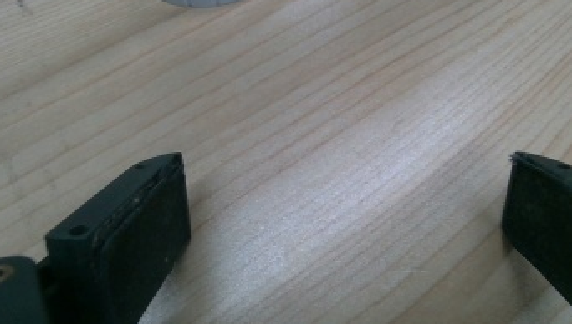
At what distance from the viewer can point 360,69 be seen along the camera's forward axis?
11.9 cm

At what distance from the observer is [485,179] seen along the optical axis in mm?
101

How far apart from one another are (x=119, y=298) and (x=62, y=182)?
59 millimetres

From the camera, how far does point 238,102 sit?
4.58 inches

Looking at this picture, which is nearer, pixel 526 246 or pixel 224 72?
pixel 526 246

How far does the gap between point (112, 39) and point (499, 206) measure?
0.136 meters

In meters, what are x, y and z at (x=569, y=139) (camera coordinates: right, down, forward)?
(0.087, -0.007, 0.105)

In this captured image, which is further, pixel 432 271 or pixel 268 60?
pixel 268 60

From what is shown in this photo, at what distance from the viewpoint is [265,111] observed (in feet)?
0.376

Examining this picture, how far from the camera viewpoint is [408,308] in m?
0.089

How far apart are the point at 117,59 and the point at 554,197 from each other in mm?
131

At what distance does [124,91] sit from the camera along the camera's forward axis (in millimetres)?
120

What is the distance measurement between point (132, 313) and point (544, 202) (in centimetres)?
8.4

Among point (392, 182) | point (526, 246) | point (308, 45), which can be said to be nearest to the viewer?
point (526, 246)

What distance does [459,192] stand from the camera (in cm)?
10.0

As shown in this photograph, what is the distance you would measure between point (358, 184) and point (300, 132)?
0.024m

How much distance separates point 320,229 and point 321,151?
24mm

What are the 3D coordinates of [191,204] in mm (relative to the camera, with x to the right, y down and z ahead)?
(-26, 12, 103)

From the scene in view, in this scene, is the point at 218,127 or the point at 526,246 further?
the point at 218,127

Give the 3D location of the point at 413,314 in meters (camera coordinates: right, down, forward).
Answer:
(0.032, 0.038, 0.089)

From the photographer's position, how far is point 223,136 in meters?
0.112

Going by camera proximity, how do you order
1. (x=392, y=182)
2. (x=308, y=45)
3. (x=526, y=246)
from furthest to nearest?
(x=308, y=45) > (x=392, y=182) > (x=526, y=246)

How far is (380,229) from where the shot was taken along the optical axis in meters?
0.098
